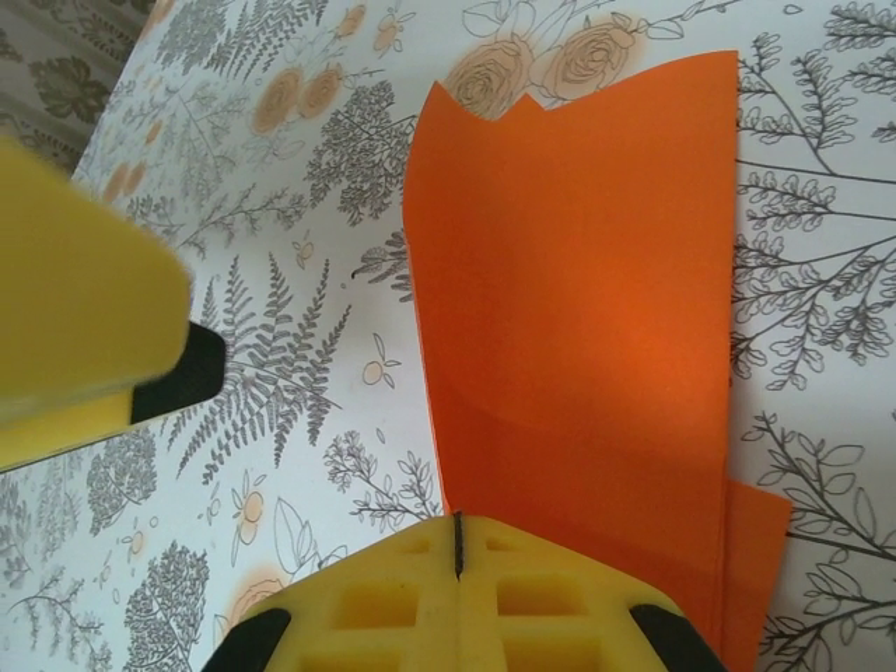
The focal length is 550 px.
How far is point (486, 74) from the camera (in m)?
0.19
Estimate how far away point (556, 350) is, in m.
0.13
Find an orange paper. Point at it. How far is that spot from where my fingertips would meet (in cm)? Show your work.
Where the fingertips would meet: pixel (459, 543), depth ≈ 9.3 cm
Orange paper: pixel (570, 230), depth ≈ 14.2 cm
Ahead = object depth - fingertip depth = 14.2 - 9.3 = 4.9 cm
Right of the fingertips ≈ 3.0 cm
Down from the fingertips ≈ -6.3 cm
Distance = √(ahead² + right² + down²) = √(4.9² + 3.0² + (-6.3)²) = 8.5 cm
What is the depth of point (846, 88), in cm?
11.5
